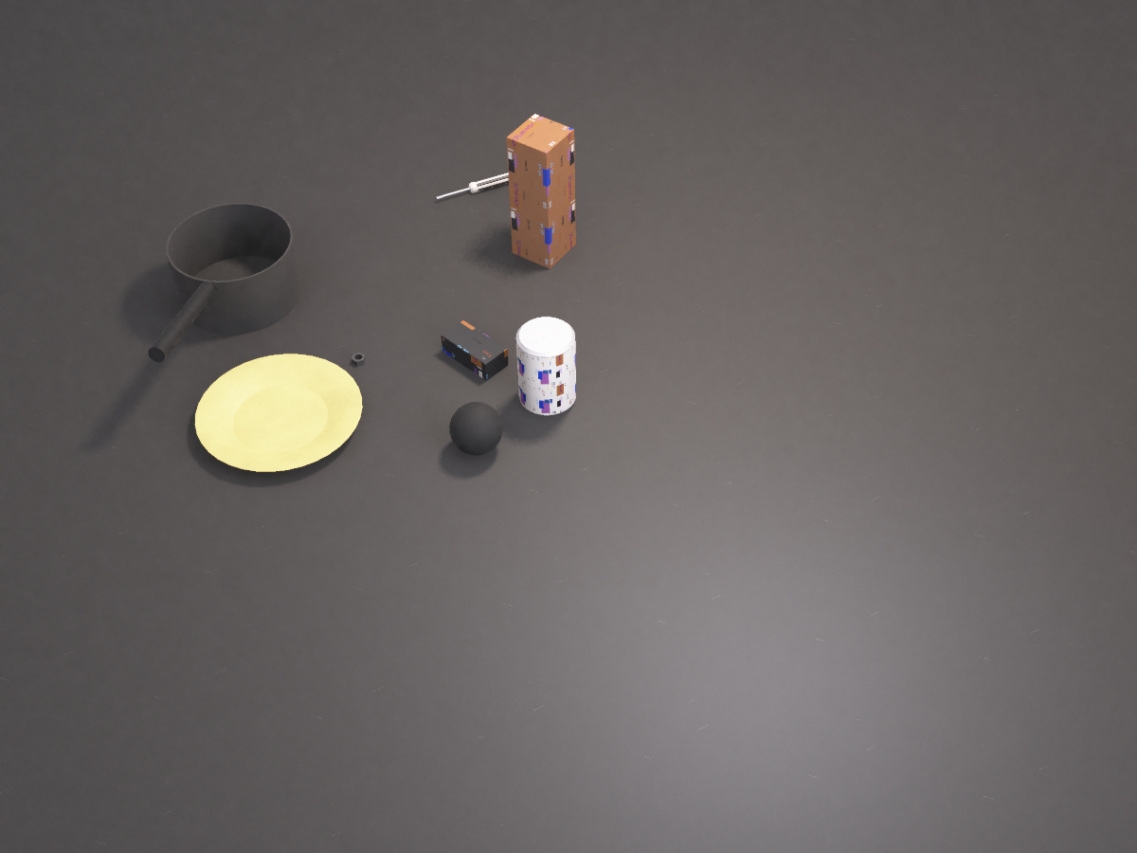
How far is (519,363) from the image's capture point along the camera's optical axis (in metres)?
1.98

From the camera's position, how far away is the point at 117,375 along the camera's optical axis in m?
2.09

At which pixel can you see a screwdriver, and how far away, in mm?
(483, 184), 2346 mm

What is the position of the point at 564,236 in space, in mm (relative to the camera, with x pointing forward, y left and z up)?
(2225, 6, 268)

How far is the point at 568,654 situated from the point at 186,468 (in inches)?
21.97

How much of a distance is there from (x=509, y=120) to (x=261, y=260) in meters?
0.48

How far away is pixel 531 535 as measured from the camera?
74.19 inches

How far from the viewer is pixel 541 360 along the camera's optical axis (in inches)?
76.84

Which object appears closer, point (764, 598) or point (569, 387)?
point (764, 598)

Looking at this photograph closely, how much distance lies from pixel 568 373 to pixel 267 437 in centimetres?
38.9

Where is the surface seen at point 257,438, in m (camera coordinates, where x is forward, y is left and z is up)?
(1.999, 0.394, -0.015)

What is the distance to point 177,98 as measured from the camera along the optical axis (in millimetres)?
2542

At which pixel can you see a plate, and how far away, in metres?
[279,412], 2.031 metres

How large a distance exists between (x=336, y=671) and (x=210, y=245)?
2.452 feet

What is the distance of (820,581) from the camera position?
6.002ft

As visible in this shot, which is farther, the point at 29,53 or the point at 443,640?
the point at 29,53

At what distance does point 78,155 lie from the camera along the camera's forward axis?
7.993ft

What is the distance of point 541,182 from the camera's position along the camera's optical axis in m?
2.13

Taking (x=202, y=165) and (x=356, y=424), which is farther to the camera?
(x=202, y=165)
